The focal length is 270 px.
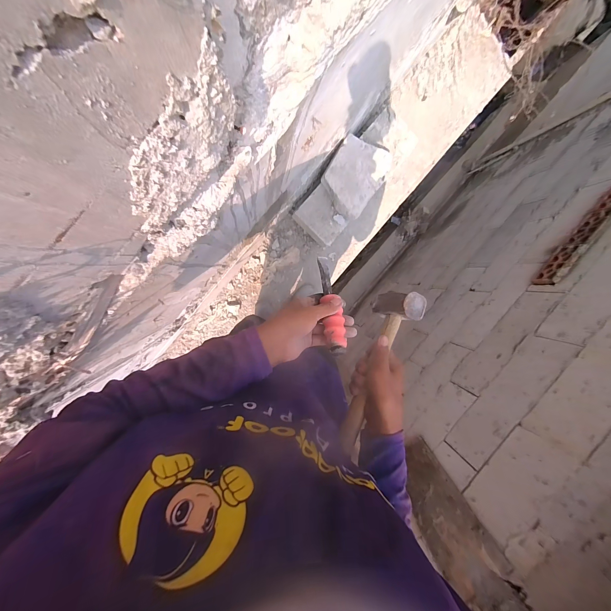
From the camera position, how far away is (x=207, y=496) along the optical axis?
17.2 cm

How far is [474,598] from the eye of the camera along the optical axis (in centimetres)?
71.7

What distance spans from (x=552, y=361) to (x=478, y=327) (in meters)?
0.470

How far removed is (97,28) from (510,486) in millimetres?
1223

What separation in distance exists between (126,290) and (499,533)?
1.129 metres

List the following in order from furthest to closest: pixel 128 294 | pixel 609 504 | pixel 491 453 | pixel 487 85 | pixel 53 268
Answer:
pixel 487 85 → pixel 491 453 → pixel 609 504 → pixel 128 294 → pixel 53 268

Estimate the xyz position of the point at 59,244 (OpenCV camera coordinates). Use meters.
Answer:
(-0.167, -0.042, 0.182)

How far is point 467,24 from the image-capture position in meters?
1.193

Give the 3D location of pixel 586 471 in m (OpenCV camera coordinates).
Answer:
(0.764, 0.452, 0.728)

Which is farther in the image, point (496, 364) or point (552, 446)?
point (496, 364)

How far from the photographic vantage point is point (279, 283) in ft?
4.164

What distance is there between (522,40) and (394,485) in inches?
85.56

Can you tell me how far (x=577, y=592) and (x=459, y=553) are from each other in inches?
10.76

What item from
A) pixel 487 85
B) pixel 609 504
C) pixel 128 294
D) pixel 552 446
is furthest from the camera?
pixel 487 85

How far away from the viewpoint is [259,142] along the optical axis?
0.344m

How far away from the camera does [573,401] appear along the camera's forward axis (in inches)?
33.21

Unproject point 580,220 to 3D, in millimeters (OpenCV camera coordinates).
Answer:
(1341, -417, 1309)

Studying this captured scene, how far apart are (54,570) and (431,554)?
3.735 feet

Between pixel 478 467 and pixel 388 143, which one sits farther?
pixel 388 143

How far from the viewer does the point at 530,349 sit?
110.6 cm

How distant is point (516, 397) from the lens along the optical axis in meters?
1.001

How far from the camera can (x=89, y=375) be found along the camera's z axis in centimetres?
44.1
